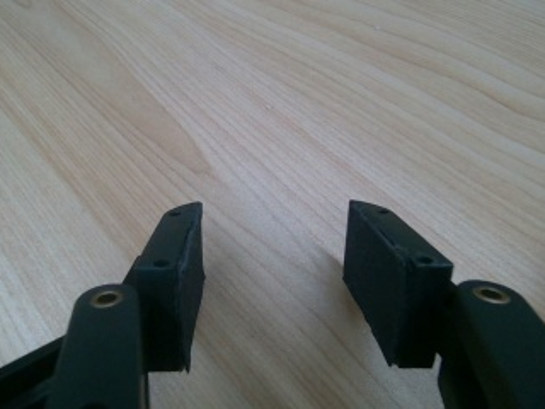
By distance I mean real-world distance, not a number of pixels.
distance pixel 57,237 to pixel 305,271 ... 0.078 m
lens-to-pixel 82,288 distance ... 0.103 m
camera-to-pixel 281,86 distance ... 0.153 m
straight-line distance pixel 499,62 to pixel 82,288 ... 0.187 m
